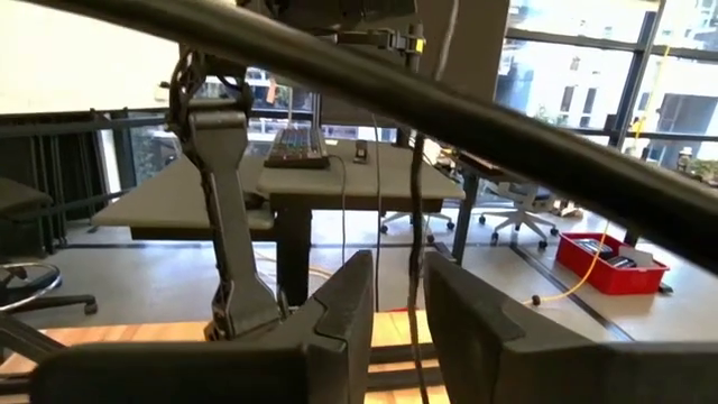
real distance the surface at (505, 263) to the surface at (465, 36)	1.84 m.
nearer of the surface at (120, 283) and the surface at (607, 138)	The surface at (120, 283).
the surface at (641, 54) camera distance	3.46 m.
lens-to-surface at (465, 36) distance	2.95 m.
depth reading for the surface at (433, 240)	2.79 m.
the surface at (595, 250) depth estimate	2.47 m.
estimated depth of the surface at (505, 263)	2.63 m.
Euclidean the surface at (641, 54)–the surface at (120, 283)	4.68 m.
